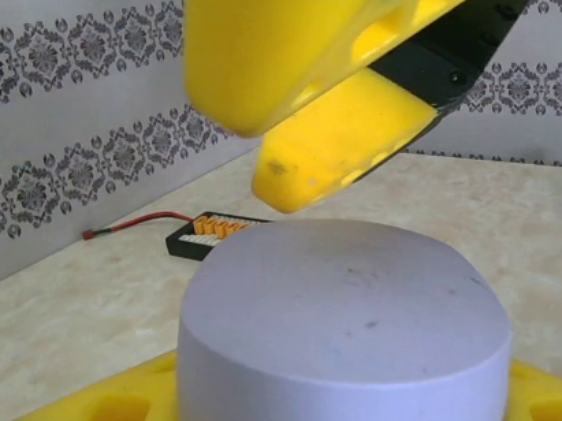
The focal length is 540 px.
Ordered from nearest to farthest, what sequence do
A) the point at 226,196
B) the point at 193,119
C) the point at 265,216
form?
the point at 265,216
the point at 226,196
the point at 193,119

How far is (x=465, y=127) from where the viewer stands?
760 millimetres

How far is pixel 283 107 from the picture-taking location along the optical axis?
0.085 meters

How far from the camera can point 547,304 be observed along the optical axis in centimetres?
39.3

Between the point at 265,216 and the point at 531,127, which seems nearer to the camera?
the point at 265,216

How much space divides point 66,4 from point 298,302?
0.617 metres

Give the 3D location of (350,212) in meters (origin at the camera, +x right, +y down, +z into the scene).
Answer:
(0.078, 0.002, 0.592)

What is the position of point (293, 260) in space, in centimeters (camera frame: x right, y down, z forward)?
(0.2, 0.7, 7.9)

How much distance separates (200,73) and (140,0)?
0.637 m

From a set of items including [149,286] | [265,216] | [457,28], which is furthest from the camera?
[265,216]

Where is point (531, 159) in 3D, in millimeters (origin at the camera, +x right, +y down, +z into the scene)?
(350, -71, 718)

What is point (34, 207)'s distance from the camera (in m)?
0.596

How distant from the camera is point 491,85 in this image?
71.0 cm

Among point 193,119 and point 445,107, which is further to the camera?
point 193,119

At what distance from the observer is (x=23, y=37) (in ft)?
1.839

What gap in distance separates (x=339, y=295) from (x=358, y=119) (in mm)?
112

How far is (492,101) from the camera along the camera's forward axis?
718 millimetres

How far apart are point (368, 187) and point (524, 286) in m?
0.259

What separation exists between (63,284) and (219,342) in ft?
1.741

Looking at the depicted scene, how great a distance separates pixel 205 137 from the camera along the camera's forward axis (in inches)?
30.45

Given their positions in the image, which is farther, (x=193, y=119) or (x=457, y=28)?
(x=193, y=119)

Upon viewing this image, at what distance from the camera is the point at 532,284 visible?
1.370 ft

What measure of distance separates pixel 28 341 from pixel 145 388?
17.57 inches
